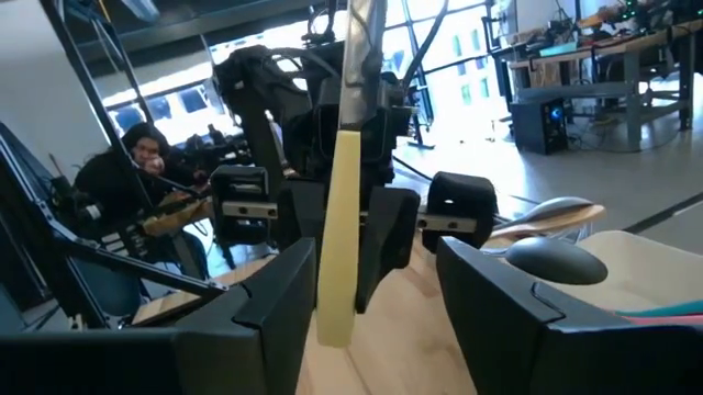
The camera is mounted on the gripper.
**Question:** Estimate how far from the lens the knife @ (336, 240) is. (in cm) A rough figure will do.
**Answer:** 15 centimetres.

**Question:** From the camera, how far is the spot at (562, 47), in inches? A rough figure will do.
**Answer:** 129 inches.

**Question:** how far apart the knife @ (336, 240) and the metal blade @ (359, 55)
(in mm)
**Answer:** 113 millimetres.

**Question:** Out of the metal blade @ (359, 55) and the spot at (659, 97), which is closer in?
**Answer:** The metal blade @ (359, 55).

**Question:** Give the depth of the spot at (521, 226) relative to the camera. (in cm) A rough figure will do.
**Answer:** 48 centimetres.

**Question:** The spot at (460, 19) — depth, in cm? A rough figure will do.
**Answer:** 433 centimetres.

